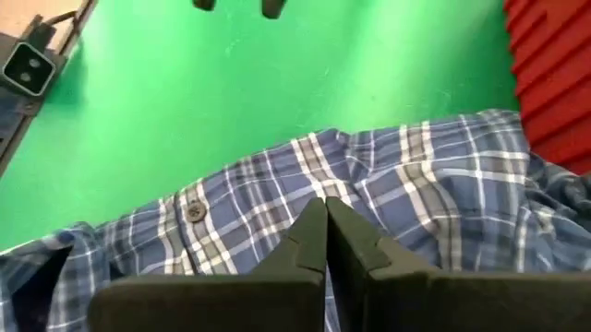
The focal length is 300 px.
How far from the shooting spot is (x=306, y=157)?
0.259m

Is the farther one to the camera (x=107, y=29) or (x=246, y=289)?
(x=107, y=29)

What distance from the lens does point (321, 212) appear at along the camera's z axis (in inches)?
3.53

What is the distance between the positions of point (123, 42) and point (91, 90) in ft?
0.241

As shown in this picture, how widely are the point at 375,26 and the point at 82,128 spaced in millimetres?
371

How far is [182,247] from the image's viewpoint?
24.6 centimetres

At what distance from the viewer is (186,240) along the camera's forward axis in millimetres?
246

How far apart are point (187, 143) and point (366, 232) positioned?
29.3 centimetres

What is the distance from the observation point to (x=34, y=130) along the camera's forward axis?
13.22 inches

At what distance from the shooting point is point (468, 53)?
0.370 metres

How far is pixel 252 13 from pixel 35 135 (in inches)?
11.46

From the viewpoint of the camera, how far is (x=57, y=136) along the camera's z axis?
33.5cm

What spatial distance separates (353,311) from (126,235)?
0.250 metres

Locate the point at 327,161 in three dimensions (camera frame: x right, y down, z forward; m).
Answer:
(0.026, -0.004, 0.255)

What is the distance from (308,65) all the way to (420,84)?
0.439 ft

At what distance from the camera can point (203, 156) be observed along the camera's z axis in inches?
12.83

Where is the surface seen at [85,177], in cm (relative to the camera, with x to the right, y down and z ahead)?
(-22.8, 1.1, 32.2)

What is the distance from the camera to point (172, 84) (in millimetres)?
355

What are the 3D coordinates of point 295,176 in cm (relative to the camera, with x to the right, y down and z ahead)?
(-0.1, 0.8, 24.7)

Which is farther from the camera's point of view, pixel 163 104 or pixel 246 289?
pixel 163 104
